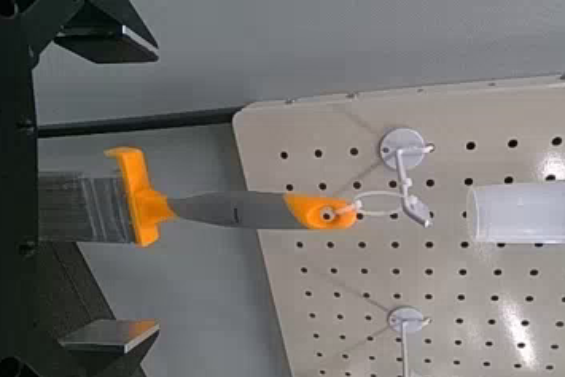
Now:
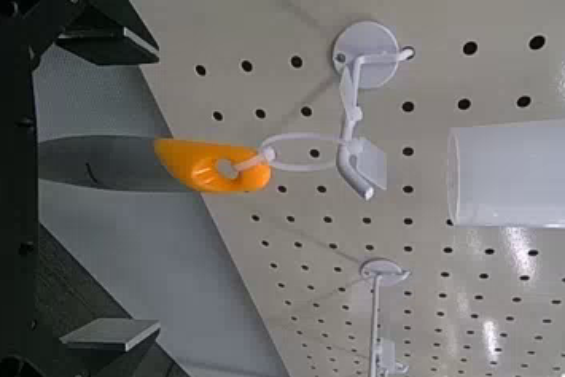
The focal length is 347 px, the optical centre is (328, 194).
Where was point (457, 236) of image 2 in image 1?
[468, 285]
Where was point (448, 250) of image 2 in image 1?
[461, 297]
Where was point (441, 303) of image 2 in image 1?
[457, 350]
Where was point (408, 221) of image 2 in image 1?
[429, 272]
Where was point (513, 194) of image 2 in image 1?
[508, 221]
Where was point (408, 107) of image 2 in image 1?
[430, 183]
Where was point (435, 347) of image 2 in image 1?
out of view
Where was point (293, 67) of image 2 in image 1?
[351, 155]
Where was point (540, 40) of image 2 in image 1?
[514, 142]
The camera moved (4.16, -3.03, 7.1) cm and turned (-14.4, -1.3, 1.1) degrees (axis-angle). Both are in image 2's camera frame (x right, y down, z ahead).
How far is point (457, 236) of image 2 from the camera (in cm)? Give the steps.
Same point in image 1: (468, 285)
Lens distortion: small
Without the rotation = (468, 285) rotated by (14.4, 1.3, -1.1) degrees = (473, 194)
Parallax in y = 194 - 236 = -42 px
Pixels from centre = 194 - 194 = 0 px
Depth = (focal length * move down - pixels from centre * move ahead) / parallax = (347 * (-3.03) - 0 * 7.1) / (-42) = (-1051.41 - 0) / (-42) = -1051.41 / (-42) = 25.0 cm
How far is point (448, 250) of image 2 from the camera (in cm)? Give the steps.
Same point in image 1: (461, 297)
Lens distortion: small
Without the rotation = (461, 297) rotated by (14.4, 1.3, -1.1) degrees = (466, 205)
Parallax in y = 205 - 250 = -45 px
Pixels from centre = 205 - 194 = 11 px
Depth = (focal length * move down - pixels from centre * move ahead) / parallax = (347 * (-3.03) - 11 * 7.1) / (-45) = (-1051.41 - 78.1) / (-45) = -1129.51 / (-45) = 25.1 cm
